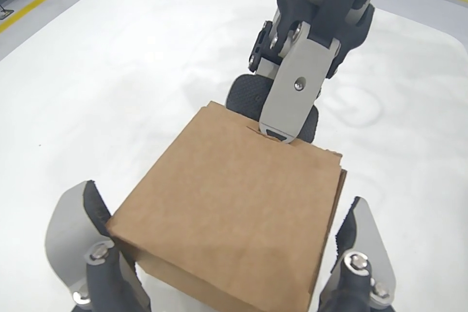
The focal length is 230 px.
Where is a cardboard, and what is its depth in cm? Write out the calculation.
Pixel: (230, 218)
Edge pixels: (143, 177), (322, 252)
Span in the image = sqrt((322 - 143)^2 + (252 - 177)^2) = 194 px
True span: about 8.3 cm
Distance = focal length * true span / span in the image = 230 * 8.3 / 194 = 9.8 cm
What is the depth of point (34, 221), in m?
0.168
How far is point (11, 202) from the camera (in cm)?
17.3
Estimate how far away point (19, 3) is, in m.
1.504
